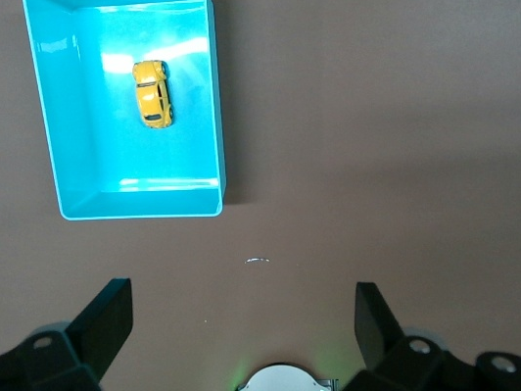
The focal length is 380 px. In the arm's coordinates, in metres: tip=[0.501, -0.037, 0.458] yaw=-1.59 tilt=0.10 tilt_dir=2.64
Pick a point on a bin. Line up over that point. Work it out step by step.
Bin: pixel (216, 117)
Going straight down, the gripper lands at: (276, 147)
Offset right in the image ≈ -0.080 m
Offset up in the image ≈ 0.055 m
Image right, in the arm's axes = (cos(yaw), sin(yaw)) = (cos(-1.59), sin(-1.59)) = (-0.019, -1.000)
Image up, in the arm's axes = (-sin(yaw), cos(yaw)) = (1.000, -0.019)
Move = offset right × image right + offset up × image up = -0.080 × (-0.019, -1.000) + 0.055 × (1.000, -0.019) = (0.057, 0.079) m
Goal = tip + move = (0.501, -0.037) + (0.057, 0.079) = (0.558, 0.042) m
Length of the move = √(0.057² + 0.079²) = 0.097 m
Already lined up (within 0.02 m)? 0.097 ≥ 0.02, so no
